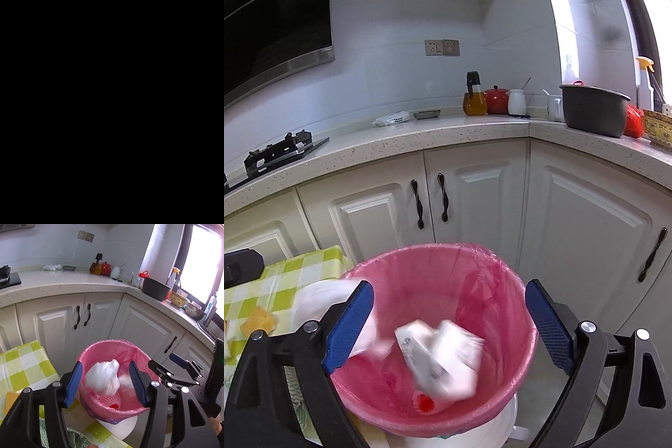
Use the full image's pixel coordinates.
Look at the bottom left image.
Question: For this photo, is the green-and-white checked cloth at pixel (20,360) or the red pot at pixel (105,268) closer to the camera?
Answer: The green-and-white checked cloth

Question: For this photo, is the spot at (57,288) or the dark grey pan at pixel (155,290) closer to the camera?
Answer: The spot at (57,288)

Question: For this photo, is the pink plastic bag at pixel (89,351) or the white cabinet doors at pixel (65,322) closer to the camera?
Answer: The pink plastic bag

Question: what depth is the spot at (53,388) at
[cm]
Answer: 7.0 centimetres

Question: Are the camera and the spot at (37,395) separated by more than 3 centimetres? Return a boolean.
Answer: True

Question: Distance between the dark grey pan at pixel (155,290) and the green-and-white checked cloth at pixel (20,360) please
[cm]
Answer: 70.0 centimetres

